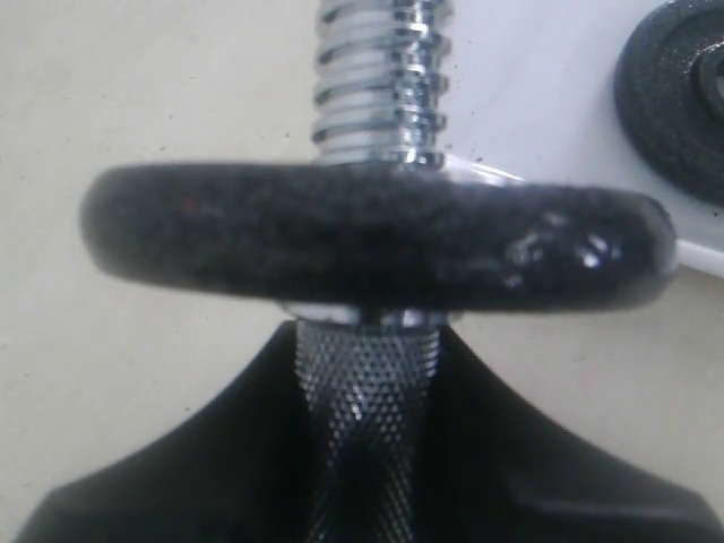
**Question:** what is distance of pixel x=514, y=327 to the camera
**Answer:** ~20.1 centimetres

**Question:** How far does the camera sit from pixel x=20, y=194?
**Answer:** ~22.2 centimetres

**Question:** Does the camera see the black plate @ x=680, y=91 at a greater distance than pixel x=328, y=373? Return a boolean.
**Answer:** true

